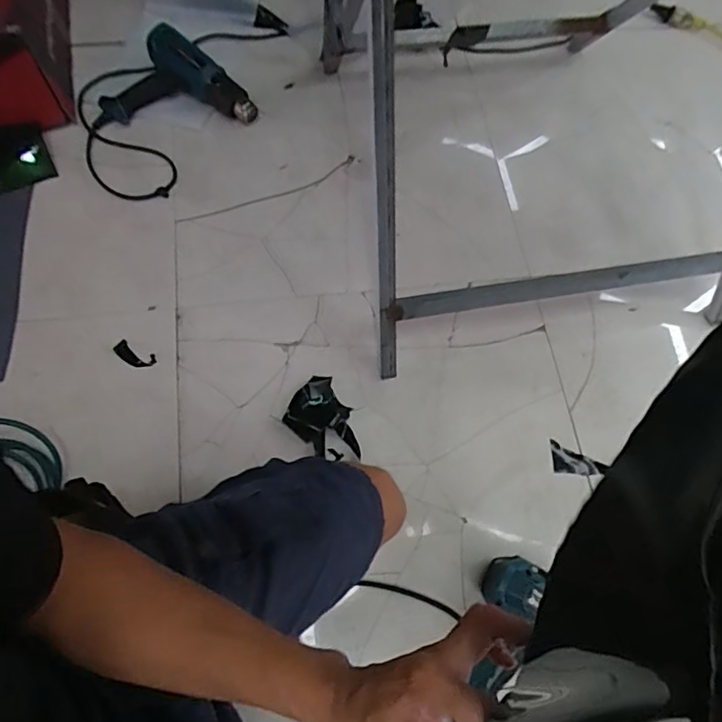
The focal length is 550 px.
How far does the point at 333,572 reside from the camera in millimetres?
603

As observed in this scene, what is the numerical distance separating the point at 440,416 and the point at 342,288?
26.5 cm

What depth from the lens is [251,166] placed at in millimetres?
942

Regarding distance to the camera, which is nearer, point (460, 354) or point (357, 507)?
point (357, 507)

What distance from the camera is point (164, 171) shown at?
92.1 cm

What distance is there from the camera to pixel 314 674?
0.344 metres

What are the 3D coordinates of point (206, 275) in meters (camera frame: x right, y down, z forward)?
(-0.250, -0.139, 0.888)

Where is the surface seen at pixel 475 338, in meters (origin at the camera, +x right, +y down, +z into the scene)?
(0.189, -0.037, 0.902)

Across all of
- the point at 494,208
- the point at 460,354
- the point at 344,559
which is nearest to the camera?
the point at 344,559

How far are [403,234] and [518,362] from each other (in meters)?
0.292

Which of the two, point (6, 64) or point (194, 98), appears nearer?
point (6, 64)

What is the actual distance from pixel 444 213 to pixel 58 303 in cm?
66.0

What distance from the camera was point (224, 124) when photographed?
3.220 ft

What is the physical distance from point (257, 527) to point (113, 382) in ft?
1.345

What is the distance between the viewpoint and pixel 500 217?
3.206 ft

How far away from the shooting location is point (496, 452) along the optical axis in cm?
82.7

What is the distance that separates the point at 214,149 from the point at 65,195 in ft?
0.864

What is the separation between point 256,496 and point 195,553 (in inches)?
3.25

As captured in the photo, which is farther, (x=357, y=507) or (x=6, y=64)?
(x=6, y=64)

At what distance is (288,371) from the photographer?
843mm

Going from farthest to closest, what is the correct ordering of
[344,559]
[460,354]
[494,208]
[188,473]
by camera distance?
[494,208]
[460,354]
[188,473]
[344,559]

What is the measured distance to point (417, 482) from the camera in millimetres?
808

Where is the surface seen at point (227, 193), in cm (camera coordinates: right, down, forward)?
(-22.6, -28.4, 92.6)
